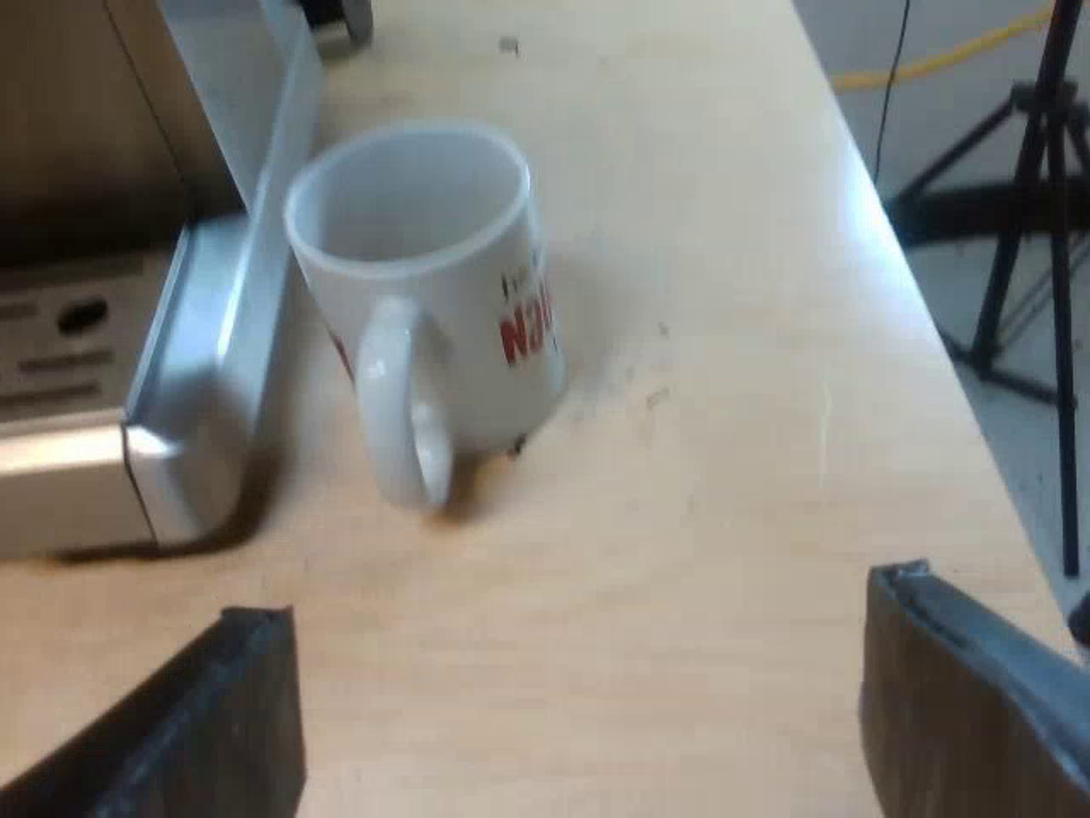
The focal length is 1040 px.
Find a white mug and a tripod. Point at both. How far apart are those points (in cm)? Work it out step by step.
White mug: at (435, 299), depth ≈ 32.7 cm
Tripod: at (998, 273), depth ≈ 132.1 cm
Gap in the image plane ≈ 61.1 cm
Depth gap = 132.1 − 32.7 = 99.4 cm
Distance = √(gap in the image plane² + depth gap²) = √(61.1² + 99.4²) = 116.7 cm
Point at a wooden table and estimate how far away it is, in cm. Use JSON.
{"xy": [716, 512], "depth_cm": 36.2}
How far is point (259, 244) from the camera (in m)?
0.419
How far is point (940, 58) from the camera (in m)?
1.178
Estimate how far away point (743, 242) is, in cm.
45.6
